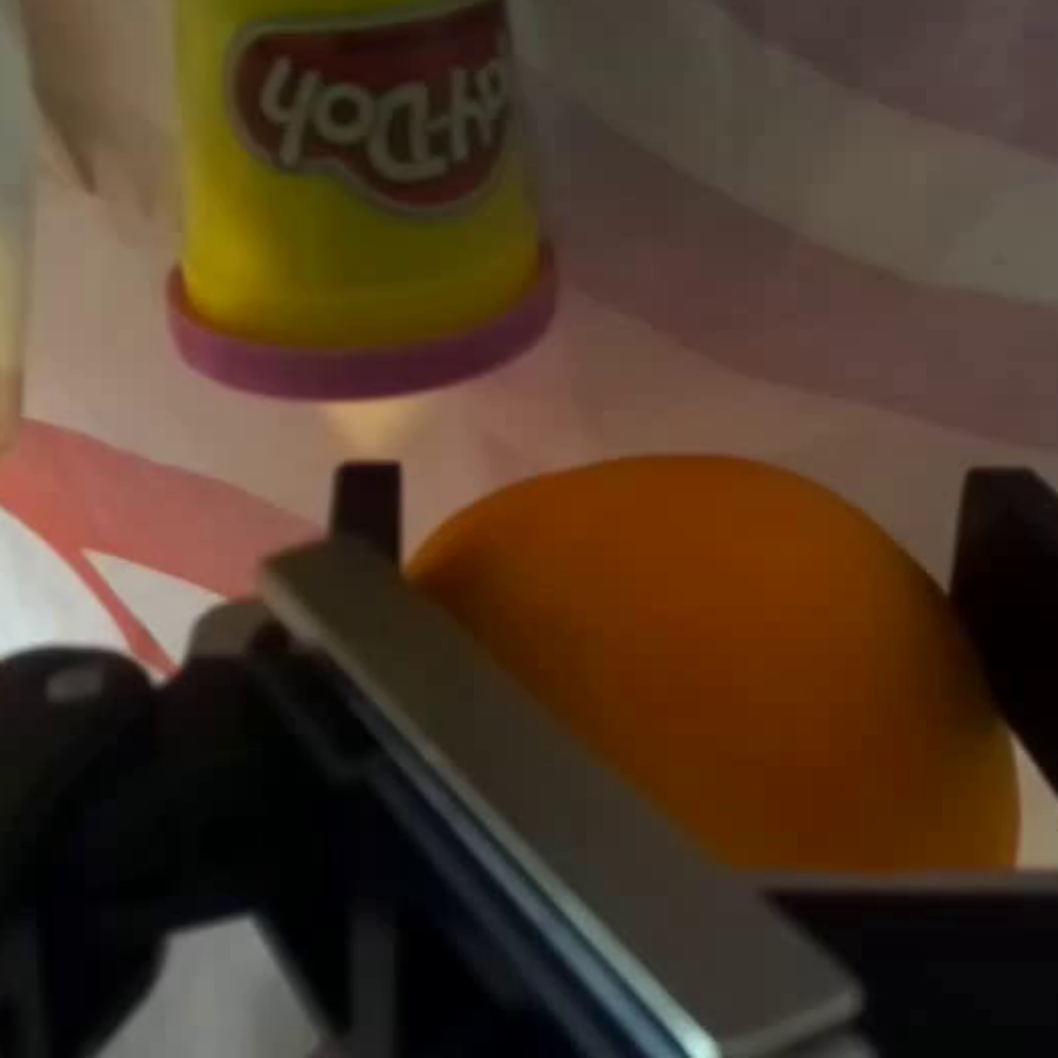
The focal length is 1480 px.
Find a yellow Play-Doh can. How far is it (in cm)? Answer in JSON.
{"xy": [369, 272], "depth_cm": 17.2}
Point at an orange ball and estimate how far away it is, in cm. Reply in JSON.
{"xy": [700, 605], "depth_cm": 14.2}
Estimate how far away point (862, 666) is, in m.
0.14
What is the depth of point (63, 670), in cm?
11.1
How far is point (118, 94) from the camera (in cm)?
21.8
